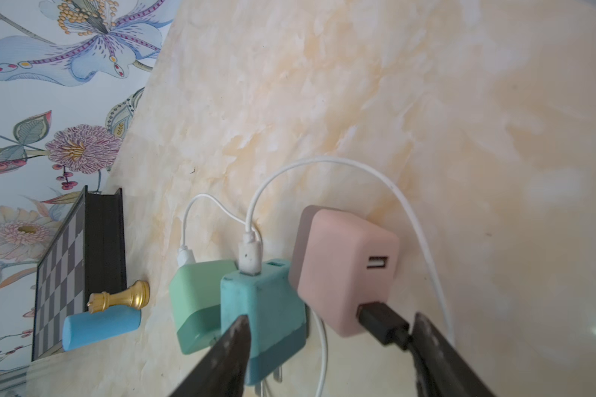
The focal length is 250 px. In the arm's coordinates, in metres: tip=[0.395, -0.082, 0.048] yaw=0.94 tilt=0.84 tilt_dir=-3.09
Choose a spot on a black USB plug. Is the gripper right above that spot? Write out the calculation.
Black USB plug: pixel (383, 320)
Going straight down, the gripper lands at: (335, 331)
Gap right in the picture ≈ 0.020 m
Gap up in the picture ≈ 0.007 m
Picture right, in the arm's axes = (cos(yaw), sin(yaw)) = (cos(0.94), sin(0.94)) = (0.590, 0.808)
Picture up, in the arm's axes = (-sin(yaw), cos(yaw)) = (-0.808, 0.590)
Move = gap right · picture right + gap up · picture up = 0.020 · (0.590, 0.808) + 0.007 · (-0.808, 0.590) = (0.006, 0.020) m
Target = tip + move = (0.395, -0.082) + (0.006, 0.020) = (0.401, -0.062) m
Length of the move = √(0.006² + 0.020²) = 0.021 m
Lined up (within 0.02 m)? 0.021 ≥ 0.02, so no
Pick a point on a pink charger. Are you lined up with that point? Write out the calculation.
Pink charger: pixel (346, 270)
Going straight down, the gripper lands at: (335, 331)
Gap right in the picture ≈ 0.005 m
Gap up in the picture ≈ 0.022 m
Picture right, in the arm's axes = (cos(yaw), sin(yaw)) = (cos(0.94), sin(0.94)) = (0.590, 0.808)
Picture up, in the arm's axes = (-sin(yaw), cos(yaw)) = (-0.808, 0.590)
Move = gap right · picture right + gap up · picture up = 0.005 · (0.590, 0.808) + 0.022 · (-0.808, 0.590) = (-0.015, 0.017) m
Target = tip + move = (0.395, -0.082) + (-0.015, 0.017) = (0.380, -0.065) m
Length of the move = √((-0.015)² + 0.017²) = 0.023 m
Lined up (within 0.02 m)? 0.023 ≥ 0.02, so no
